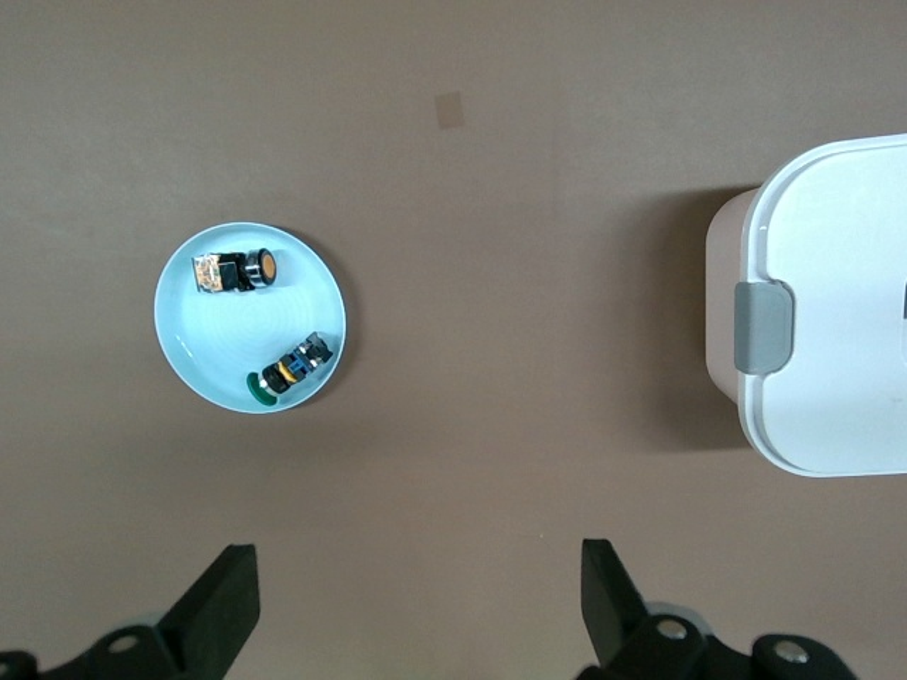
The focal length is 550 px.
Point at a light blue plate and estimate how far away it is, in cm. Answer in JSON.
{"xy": [218, 339], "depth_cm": 54.1}
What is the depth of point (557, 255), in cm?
51.8
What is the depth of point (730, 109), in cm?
48.8
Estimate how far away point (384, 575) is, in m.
0.591
